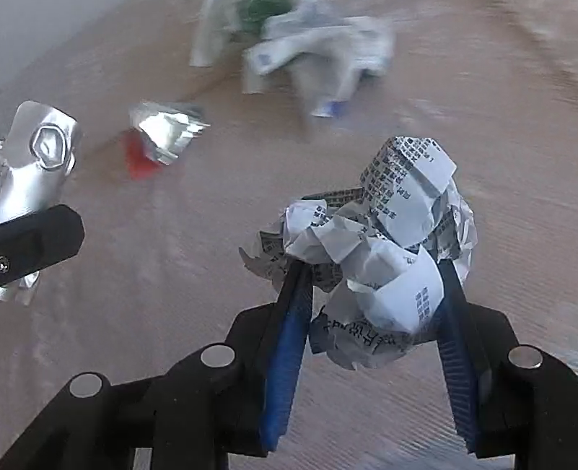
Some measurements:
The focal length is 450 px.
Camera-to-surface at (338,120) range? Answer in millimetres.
About 284 mm.

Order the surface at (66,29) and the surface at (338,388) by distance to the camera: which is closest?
The surface at (338,388), it seems.

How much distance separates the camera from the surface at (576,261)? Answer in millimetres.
About 190 mm.

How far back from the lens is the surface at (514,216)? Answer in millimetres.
About 213 mm.

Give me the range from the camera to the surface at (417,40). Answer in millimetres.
It's roughly 290 mm from the lens.

